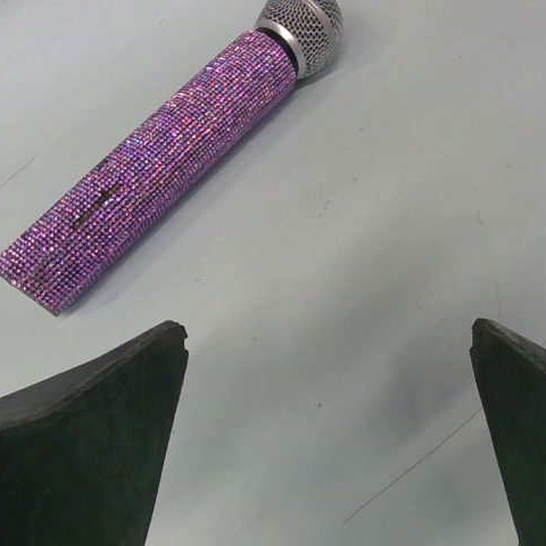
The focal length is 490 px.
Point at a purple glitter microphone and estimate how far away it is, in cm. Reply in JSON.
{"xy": [96, 222], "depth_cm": 22.3}
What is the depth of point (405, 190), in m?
0.273
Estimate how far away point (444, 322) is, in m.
0.235
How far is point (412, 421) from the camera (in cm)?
21.3
